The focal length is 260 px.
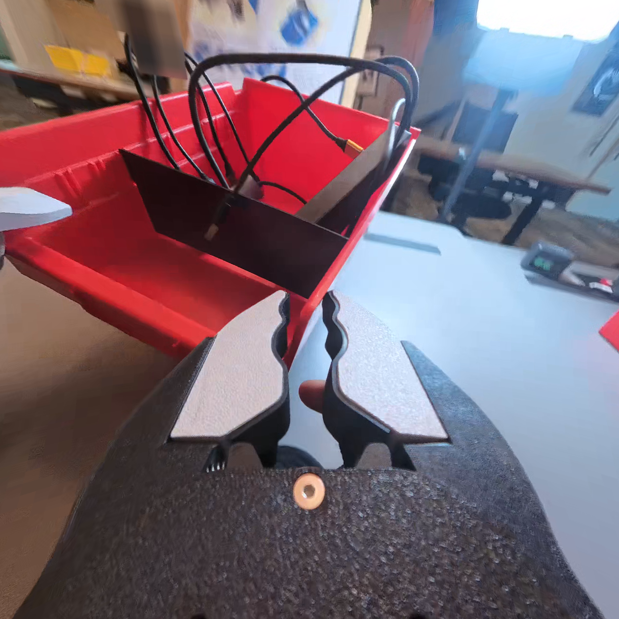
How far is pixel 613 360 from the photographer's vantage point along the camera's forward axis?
1.276 feet

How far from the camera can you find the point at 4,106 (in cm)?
347.6

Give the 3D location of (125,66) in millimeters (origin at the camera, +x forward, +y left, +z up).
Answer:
(2018, 1432, 1888)

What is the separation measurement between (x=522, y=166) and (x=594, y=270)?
1.379m

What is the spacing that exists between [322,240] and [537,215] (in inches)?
195.75

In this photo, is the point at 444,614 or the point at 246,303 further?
the point at 246,303

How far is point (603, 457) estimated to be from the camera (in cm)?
26.1

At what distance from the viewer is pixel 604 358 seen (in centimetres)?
39.1

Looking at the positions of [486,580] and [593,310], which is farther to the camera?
[593,310]

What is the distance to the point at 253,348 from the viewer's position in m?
0.089

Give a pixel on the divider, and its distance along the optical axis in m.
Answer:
(254, 230), 0.194 m

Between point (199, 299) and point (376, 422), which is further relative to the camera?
point (199, 299)

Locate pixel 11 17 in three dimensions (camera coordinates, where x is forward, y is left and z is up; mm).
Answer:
(3119, 3584, 3502)

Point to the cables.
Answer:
(268, 60)

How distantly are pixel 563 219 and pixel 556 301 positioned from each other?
4.814 m

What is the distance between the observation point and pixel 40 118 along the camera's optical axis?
3327 mm

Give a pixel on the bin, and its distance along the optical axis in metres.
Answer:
(100, 254), 0.216 metres

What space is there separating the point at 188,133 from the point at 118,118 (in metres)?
0.065

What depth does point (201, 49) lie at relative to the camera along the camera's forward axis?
1.520 ft

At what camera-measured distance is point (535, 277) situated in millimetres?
584
